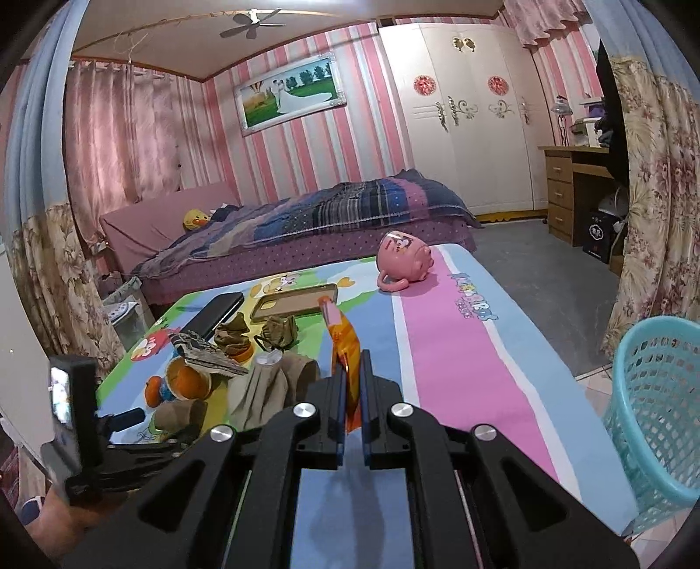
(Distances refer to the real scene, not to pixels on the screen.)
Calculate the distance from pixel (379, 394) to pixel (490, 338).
Around 0.23 m
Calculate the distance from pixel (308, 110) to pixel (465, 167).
Around 1.91 m
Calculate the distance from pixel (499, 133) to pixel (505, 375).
Around 2.70 m
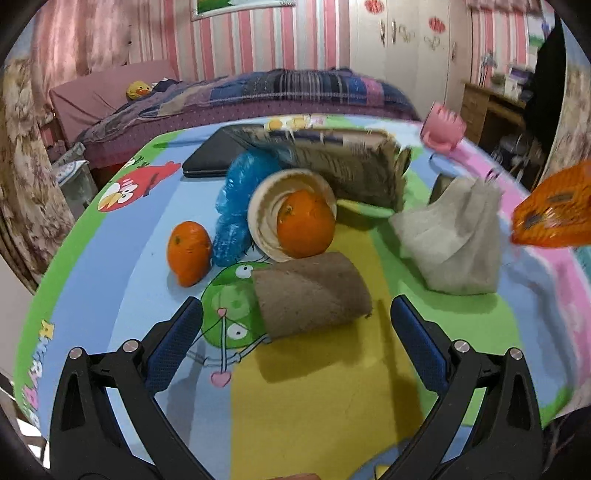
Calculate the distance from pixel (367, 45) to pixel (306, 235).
Around 2.59 m
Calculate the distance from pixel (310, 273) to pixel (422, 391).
Around 0.09 m
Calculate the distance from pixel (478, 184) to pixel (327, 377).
Around 0.15 m
